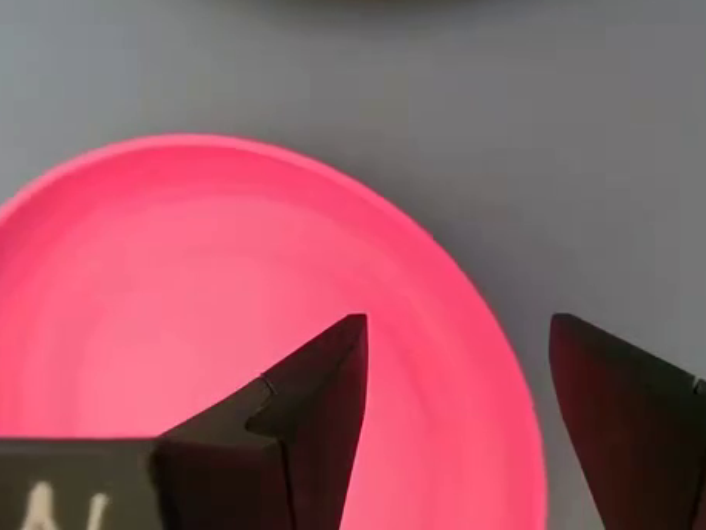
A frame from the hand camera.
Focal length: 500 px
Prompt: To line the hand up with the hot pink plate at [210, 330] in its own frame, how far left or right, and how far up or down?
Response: left 7.5 cm, down 2.0 cm

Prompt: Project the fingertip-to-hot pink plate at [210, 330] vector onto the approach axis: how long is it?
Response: about 4.4 cm

